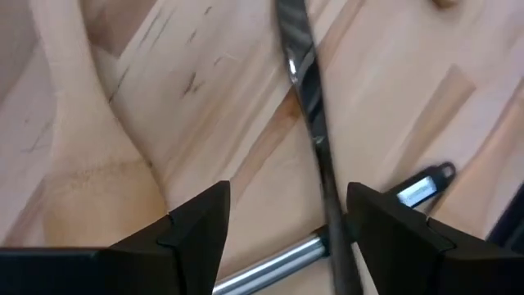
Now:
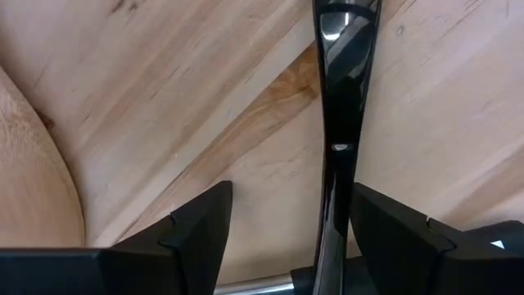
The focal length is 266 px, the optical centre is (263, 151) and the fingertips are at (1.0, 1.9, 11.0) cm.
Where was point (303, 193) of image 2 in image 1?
[305, 177]
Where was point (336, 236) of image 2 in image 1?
[333, 200]
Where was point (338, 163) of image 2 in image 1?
[321, 151]
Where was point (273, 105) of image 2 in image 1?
[276, 126]
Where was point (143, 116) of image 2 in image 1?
[203, 150]
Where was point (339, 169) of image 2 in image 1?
[322, 155]
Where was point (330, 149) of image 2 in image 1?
[315, 144]
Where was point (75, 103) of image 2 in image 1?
[163, 151]
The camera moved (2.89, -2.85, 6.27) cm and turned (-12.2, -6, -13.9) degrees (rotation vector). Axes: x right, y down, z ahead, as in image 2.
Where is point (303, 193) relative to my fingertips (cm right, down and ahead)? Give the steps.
Match in image 1: (305, 177)
Lens distortion: small
Without the rotation = (305, 177) rotated by (12.2, 6, 13.9) degrees = (333, 134)
Parallax in y = 134 - 193 = -59 px
Pixels from centre = 134 - 151 = -17 px
Depth = (focal length · move down - pixels from centre · move ahead) / parallax = (266 · (-2.85) - (-17) · 6.27) / (-59) = (-758.1 - (-106.59)) / (-59) = -651.51 / (-59) = 11.0 cm
Right of the camera = (x - centre x) · depth / focal length = (303 - 263) · 11.0 / 266 = 1.7 cm
Down from the camera = (y - centre y) · depth / focal length = (193 - 151) · 11.0 / 266 = 1.7 cm
Offset = (right, down, depth) - fingertips = (1.7, 1.7, 11.0) - (1.0, 1.9, 11.0) = (0.7, -0.2, 0.0) cm
Between the fingers? yes
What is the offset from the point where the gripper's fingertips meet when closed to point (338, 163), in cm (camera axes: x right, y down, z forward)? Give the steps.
Match in image 1: (321, 151)
Lens distortion: small
Without the rotation = (321, 151) rotated by (12.2, 6, 13.9) degrees = (357, 111)
Parallax in y = 111 - 163 = -52 px
Pixels from centre = 111 - 151 = -40 px
Depth = (focal length · move down - pixels from centre · move ahead) / parallax = (266 · (-2.85) - (-40) · 6.27) / (-52) = (-758.1 - (-250.8)) / (-52) = -507.3 / (-52) = 9.8 cm
Right of the camera = (x - centre x) · depth / focal length = (338 - 263) · 9.8 / 266 = 2.8 cm
Down from the camera = (y - centre y) · depth / focal length = (163 - 151) · 9.8 / 266 = 0.4 cm
Offset = (right, down, depth) - fingertips = (2.8, 0.4, 9.8) - (1.0, 1.9, 11.0) = (1.8, -1.5, -1.2) cm
Between the fingers? maybe
